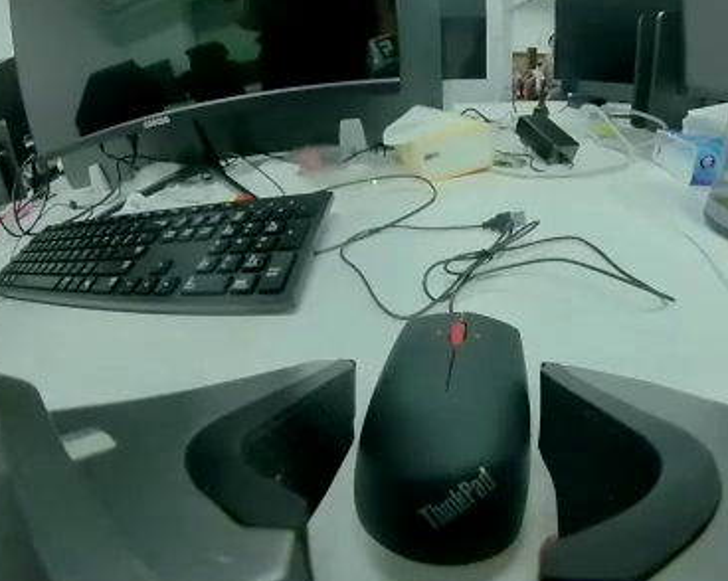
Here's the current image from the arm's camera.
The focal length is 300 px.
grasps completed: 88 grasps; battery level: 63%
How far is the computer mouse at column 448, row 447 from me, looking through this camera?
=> roughly 88mm
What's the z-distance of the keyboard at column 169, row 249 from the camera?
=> roughly 228mm
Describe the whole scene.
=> A gripper's two dark jaws are on either side of a black ThinkPad mouse on a white desk. A black keyboard, a coiled cable and a monitor are behind it. Further back are a yellow and white container, a black box-shaped item, more cables and other screens.
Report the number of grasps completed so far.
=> 88 grasps
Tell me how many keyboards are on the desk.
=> One keyboard
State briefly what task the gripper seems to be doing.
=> Grasping a computer mouse
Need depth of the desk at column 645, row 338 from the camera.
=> roughly 112mm
